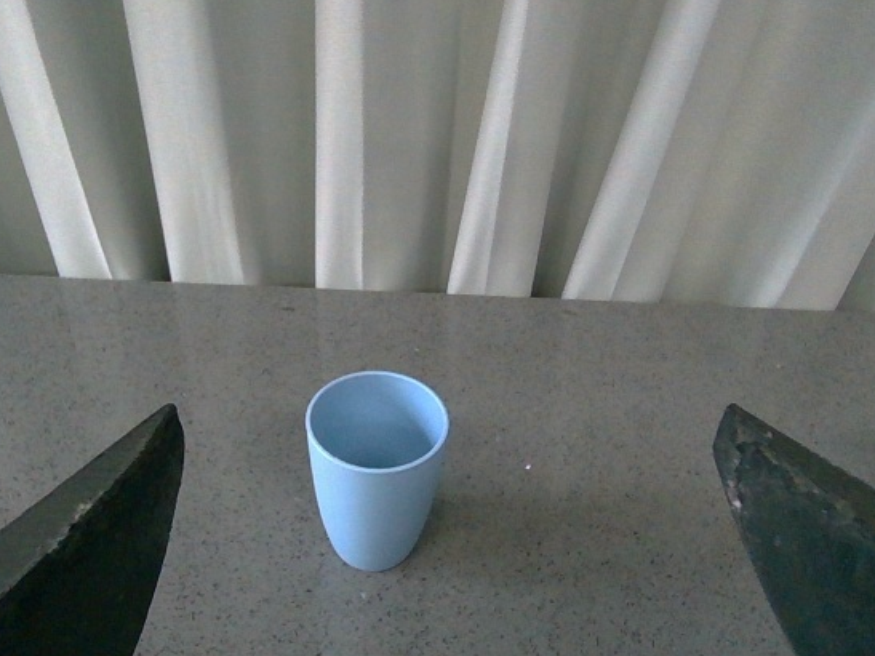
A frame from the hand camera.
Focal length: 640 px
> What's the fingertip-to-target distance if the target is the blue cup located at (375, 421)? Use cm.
30.1 centimeters
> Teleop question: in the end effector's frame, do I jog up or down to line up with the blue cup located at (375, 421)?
down
